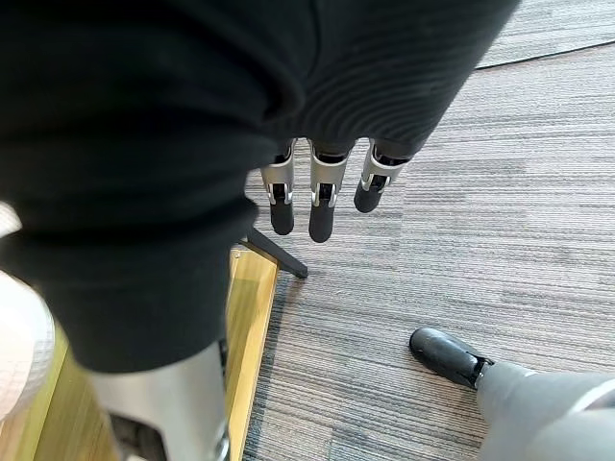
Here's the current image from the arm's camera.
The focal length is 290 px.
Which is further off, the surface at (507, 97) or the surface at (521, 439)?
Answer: Comparing the surface at (521, 439) and the surface at (507, 97), the more distant object is the surface at (507, 97).
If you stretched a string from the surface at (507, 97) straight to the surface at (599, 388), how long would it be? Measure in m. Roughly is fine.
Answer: The actual distance between the surface at (507, 97) and the surface at (599, 388) is close to 0.61 metres.
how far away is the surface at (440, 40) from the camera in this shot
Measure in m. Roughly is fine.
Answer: Seen from the camera, the surface at (440, 40) lies at a depth of 0.05 metres.
